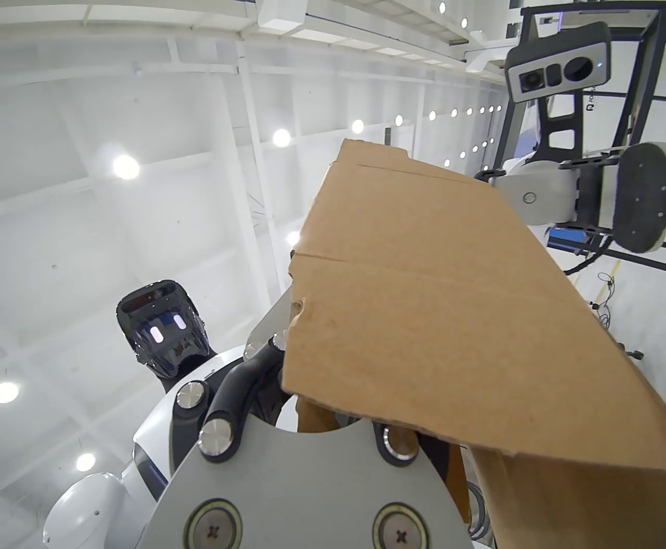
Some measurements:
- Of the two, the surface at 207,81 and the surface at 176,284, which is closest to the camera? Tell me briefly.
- The nearer one is the surface at 176,284.
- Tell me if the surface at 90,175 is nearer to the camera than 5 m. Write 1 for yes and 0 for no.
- 1
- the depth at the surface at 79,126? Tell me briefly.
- Somewhere near 2.32 m.
